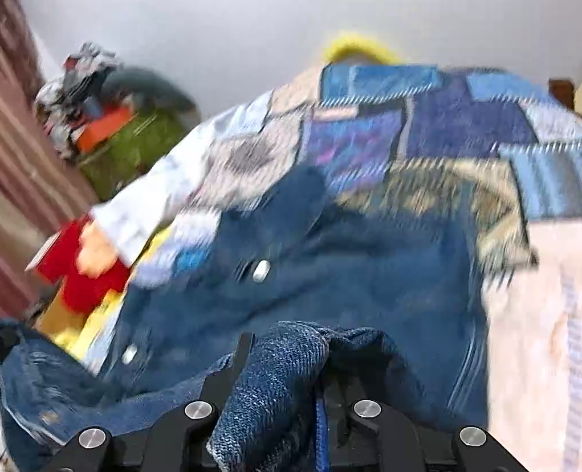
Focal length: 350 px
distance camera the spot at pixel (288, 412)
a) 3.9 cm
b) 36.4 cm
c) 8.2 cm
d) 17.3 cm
c

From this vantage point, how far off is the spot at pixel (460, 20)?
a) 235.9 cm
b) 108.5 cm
b

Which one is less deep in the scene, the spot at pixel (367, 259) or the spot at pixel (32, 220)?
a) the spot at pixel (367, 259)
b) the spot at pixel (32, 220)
a

